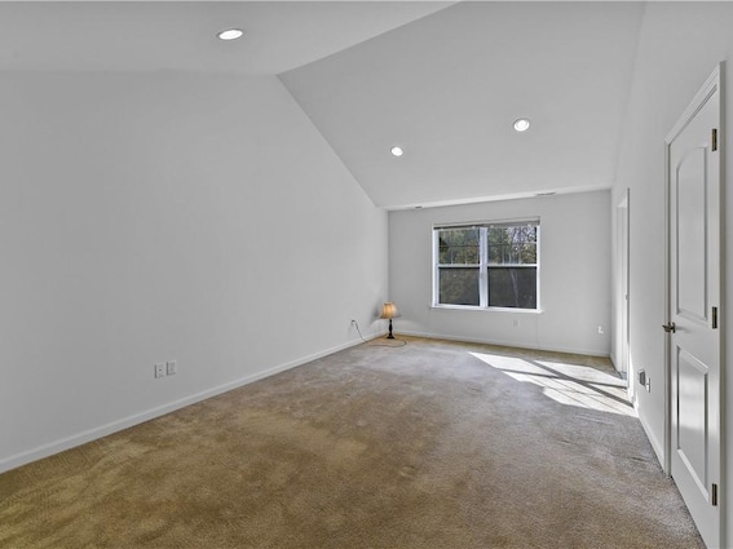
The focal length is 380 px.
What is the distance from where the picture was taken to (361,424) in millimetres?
3089

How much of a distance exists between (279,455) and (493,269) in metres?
4.52

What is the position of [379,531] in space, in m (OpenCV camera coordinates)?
(0.07, 1.25, 1.85)

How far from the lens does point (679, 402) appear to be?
1978 millimetres

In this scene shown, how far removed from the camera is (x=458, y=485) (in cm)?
221

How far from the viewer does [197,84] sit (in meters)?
3.51

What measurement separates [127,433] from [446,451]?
243 centimetres

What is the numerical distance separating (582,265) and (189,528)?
529 centimetres

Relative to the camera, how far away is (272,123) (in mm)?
4324

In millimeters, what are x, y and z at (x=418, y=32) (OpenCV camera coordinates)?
(457, -2115, 3303)

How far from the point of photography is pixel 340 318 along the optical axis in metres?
5.59

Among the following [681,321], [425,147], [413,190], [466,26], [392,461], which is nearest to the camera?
[681,321]

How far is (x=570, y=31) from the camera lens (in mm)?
3017

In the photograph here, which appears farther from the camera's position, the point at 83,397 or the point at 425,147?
the point at 425,147

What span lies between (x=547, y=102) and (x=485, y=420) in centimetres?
310

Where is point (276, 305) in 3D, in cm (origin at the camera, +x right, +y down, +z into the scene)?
(-105, 36, 449)

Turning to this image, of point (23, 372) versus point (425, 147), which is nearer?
point (23, 372)

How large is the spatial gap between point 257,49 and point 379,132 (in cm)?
194

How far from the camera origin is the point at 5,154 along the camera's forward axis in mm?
2464

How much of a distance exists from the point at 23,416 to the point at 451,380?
140 inches

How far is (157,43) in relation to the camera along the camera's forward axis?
253 centimetres

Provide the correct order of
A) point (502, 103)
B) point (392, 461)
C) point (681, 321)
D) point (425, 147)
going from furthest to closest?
point (425, 147)
point (502, 103)
point (392, 461)
point (681, 321)

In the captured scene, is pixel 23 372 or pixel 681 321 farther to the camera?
pixel 23 372
